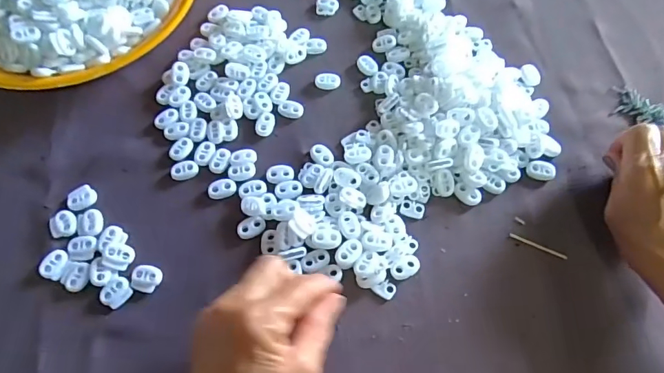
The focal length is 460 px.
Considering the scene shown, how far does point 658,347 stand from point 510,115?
0.652 ft

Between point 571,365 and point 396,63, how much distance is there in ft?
0.924

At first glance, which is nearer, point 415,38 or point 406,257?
point 406,257

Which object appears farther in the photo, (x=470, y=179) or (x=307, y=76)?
(x=307, y=76)

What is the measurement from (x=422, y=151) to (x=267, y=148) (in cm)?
12.9

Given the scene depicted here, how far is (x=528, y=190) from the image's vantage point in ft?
1.223

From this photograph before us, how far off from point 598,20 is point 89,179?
493mm

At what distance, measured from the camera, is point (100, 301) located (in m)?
0.339

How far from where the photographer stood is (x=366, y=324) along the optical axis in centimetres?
33.0

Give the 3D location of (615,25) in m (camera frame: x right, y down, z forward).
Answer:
(0.275, -0.157, 0.449)

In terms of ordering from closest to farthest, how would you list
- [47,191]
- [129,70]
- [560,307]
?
[560,307], [47,191], [129,70]

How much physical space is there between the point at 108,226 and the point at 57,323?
77mm

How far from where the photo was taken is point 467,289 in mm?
340

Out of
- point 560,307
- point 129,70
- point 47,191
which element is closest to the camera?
point 560,307

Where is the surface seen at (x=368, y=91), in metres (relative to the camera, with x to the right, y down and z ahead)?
(0.033, -0.086, 0.419)

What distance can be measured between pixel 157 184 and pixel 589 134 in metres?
0.369

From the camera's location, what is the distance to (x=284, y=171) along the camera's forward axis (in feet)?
1.251

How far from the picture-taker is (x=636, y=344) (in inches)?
12.81

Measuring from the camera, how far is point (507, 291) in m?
0.340

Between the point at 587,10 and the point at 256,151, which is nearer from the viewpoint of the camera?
the point at 256,151

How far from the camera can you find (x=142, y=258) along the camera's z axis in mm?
354

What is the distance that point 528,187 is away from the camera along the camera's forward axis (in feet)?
1.228

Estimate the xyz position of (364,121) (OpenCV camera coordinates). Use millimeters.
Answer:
(28, -57, 405)
